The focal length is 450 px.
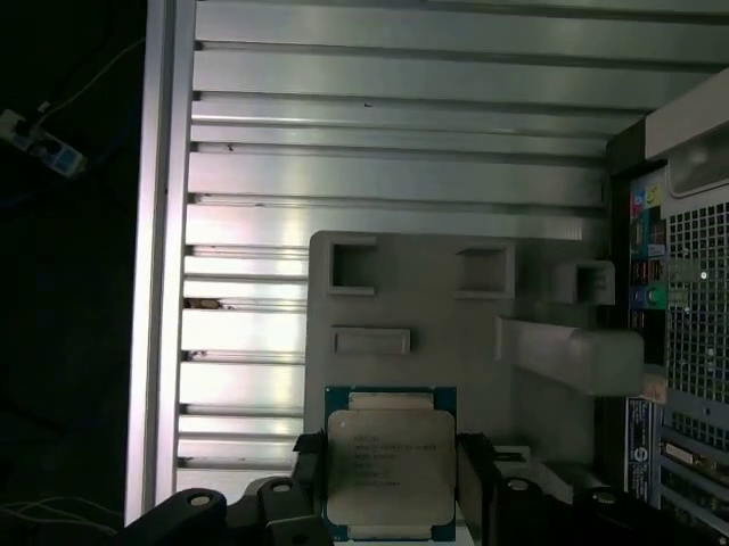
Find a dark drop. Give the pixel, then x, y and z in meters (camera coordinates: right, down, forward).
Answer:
[68,286], at (-0.742, 0.019, 1.120)

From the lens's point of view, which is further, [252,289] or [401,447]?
[252,289]

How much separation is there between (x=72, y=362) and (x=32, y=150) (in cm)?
53.0

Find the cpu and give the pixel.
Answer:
(390, 461)

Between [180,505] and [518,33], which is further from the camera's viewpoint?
[518,33]

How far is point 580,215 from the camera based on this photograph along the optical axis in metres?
0.35

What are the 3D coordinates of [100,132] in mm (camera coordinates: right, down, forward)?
(-678, -376, 1147)

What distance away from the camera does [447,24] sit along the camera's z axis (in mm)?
350

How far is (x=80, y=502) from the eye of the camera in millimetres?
1118

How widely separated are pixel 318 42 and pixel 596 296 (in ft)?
0.92

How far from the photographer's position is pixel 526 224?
13.63 inches

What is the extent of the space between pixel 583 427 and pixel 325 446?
0.878 ft

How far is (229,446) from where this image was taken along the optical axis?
0.34m

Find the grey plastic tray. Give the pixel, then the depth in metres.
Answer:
[456, 324], 0.336 metres

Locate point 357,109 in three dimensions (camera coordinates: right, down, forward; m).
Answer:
(-0.006, -0.130, 0.346)

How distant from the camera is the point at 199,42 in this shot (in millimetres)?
346

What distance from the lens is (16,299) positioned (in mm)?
1114

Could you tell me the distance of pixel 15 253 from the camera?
1115 millimetres

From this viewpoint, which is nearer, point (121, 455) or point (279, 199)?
point (279, 199)

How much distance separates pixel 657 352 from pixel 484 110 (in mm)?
213
